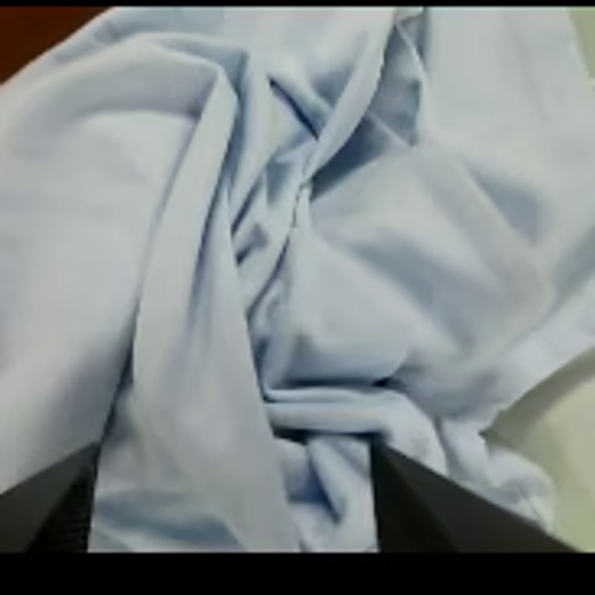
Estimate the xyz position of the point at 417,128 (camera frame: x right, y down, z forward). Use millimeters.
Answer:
(45, -64, 292)

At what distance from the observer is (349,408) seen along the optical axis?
263 millimetres

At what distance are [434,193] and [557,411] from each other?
0.09 m

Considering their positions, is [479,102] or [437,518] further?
[479,102]

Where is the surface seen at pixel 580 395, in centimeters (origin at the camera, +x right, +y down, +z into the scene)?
(9.7, 3.4, 26.6)

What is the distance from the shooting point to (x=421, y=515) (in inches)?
6.34

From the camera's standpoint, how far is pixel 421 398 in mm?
270

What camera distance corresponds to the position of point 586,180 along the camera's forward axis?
28.6 centimetres

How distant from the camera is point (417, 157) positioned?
0.29 meters

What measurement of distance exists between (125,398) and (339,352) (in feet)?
0.26

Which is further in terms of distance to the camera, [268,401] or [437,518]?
[268,401]

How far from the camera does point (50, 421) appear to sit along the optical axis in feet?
0.86

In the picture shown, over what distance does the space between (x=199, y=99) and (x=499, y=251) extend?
12.9cm

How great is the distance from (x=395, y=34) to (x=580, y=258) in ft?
0.37

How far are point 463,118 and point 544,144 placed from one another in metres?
0.03

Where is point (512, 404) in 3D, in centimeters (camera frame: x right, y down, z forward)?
(7.4, 3.8, 26.7)

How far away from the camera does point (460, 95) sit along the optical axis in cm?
29.8

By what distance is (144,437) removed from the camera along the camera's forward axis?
0.852ft

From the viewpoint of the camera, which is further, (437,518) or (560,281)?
(560,281)

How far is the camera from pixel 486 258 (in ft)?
0.91

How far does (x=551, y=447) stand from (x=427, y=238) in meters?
0.08
